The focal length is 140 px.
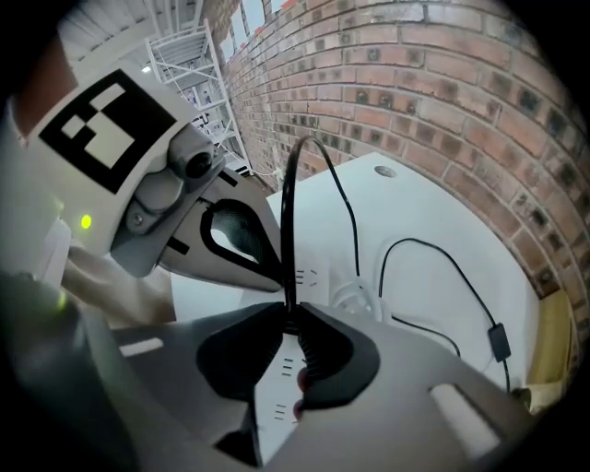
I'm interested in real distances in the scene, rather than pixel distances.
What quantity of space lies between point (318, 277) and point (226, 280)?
8.8 centimetres

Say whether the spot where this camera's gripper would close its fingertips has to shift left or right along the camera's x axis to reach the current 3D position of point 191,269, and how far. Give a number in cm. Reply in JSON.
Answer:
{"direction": "left", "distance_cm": 5.8}

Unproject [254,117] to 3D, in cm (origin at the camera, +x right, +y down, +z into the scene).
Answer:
(-31.2, -93.5, 89.4)

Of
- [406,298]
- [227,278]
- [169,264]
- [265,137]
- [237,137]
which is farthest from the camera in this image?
[237,137]

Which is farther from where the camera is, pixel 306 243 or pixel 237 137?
pixel 237 137

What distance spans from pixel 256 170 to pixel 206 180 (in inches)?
69.46

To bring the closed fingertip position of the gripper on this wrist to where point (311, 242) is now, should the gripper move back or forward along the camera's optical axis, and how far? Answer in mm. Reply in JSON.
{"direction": "forward", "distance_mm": 94}

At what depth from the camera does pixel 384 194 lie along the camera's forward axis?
248mm

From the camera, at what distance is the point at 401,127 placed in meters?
0.256

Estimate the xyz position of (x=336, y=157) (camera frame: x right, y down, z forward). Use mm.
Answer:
(175, -323, 522)

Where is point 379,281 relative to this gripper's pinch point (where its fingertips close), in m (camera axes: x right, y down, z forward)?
(0.114, 0.006, 0.048)

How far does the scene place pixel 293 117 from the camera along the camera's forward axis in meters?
0.576

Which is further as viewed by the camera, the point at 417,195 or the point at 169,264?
the point at 417,195

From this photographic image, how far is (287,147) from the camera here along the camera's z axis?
781mm

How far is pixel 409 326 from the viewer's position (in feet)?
0.376

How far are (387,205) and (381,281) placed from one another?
0.507ft

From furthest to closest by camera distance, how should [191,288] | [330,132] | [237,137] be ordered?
1. [237,137]
2. [330,132]
3. [191,288]

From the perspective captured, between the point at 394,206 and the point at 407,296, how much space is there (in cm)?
16.6

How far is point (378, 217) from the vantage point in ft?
0.705

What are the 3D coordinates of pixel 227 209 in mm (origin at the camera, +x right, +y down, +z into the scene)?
(-56, -21, 110)

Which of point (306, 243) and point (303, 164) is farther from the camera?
point (303, 164)

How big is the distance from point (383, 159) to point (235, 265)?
18.22 inches

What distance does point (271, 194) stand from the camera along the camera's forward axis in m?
1.520

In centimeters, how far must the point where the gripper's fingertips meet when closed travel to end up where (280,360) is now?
8.2

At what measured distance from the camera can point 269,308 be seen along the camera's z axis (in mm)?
97

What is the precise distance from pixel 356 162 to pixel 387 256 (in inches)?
10.97

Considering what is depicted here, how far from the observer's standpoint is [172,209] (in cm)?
6.6
